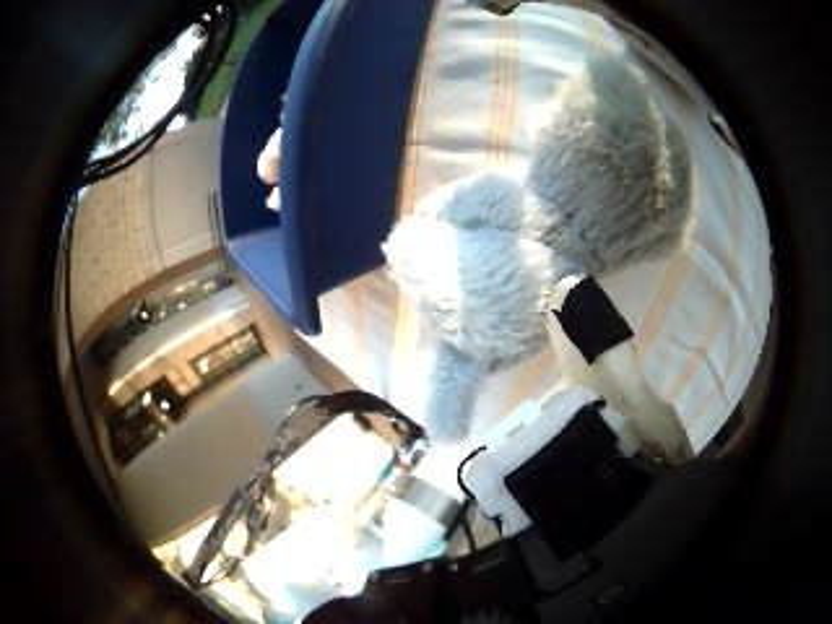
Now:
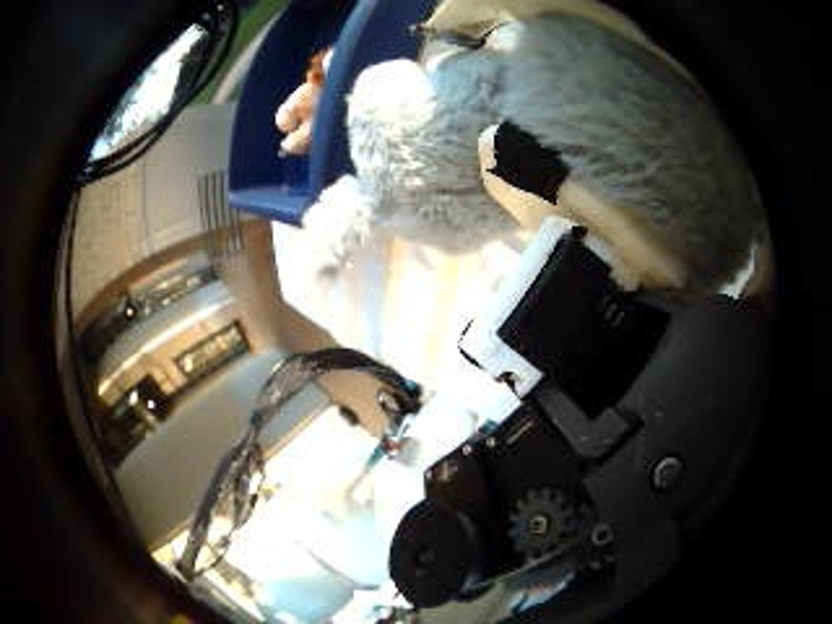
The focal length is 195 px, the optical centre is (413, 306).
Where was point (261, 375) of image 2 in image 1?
[276, 380]
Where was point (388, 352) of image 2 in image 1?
[396, 394]
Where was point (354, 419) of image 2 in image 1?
[368, 425]
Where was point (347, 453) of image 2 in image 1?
[360, 459]
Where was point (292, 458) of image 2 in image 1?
[305, 462]
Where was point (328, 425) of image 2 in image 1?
[342, 430]
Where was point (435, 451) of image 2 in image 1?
[440, 491]
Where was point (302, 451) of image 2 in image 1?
[316, 455]
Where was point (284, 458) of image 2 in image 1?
[298, 462]
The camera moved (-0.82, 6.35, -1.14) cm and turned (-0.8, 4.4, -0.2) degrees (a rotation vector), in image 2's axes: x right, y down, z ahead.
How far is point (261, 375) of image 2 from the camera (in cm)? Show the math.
Match in image 1: (276, 380)
Lens distortion: too large to triangulate
Depth by eye ≈ 306.4 cm
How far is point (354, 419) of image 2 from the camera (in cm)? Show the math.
Match in image 1: (368, 425)
Lens distortion: too large to triangulate
Depth by eye ≈ 270.5 cm
